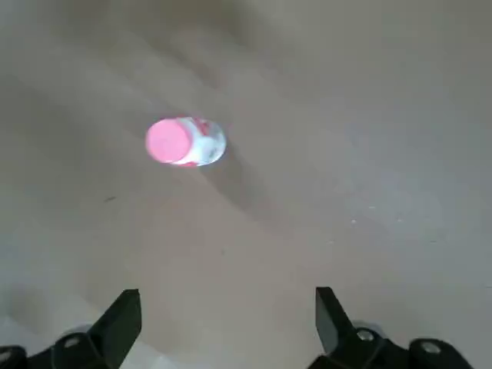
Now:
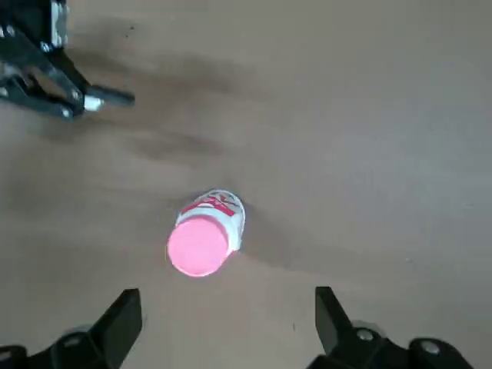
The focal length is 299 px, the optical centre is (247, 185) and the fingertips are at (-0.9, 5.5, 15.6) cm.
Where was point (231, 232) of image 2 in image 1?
[197, 144]
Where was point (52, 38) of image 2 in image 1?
out of view
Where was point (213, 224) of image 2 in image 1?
[182, 130]
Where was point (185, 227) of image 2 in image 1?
[162, 124]
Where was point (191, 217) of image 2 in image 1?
[170, 120]
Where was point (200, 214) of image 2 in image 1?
[176, 120]
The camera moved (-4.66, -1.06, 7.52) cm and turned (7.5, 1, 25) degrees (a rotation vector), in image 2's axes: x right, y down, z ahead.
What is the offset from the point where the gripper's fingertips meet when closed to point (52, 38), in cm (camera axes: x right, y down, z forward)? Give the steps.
Match in image 1: out of view, so can't triangulate
Depth by eye: about 23.7 cm
Right of the camera: about -15.6 cm
Down from the camera: about -11.8 cm
From the fingertips = (right, down, depth) - fingertips = (-15.6, -11.8, 23.7) - (-0.9, 5.5, 15.6) = (-14.7, -17.3, 8.1) cm
Between the fingers? no
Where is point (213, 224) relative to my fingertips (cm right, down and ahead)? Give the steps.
Match in image 1: (182, 130)
Lens distortion: small
Without the rotation = (182, 130) rotated by (-7.5, -1, -25) degrees = (169, 202)
Disparity in x = 169 - 213 = -44 px
Pixels from centre = 169 - 247 = -78 px
Depth = (focal length * move right - pixels from centre * move ahead) / disparity = (299 * (-4.66) - (-78) * 7.52) / (-44) = (-1393.34 - (-586.56)) / (-44) = -806.78 / (-44) = 18.3 cm
Right of the camera = (x - centre x) * depth / focal length = (213 - 247) * 18.3 / 299 = -2.1 cm
Down from the camera = (y - centre y) * depth / focal length = (224 - 185) * 18.3 / 299 = 2.4 cm
From the fingertips = (right, down, depth) - fingertips = (-2.1, 2.4, 18.3) - (-0.9, 5.5, 15.6) = (-1.2, -3.1, 2.7) cm
Between the fingers? no
